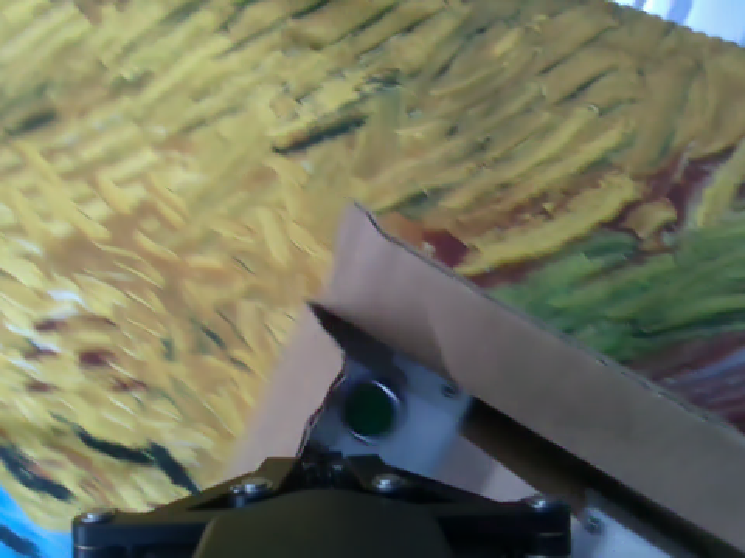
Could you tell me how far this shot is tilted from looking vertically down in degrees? 10 deg
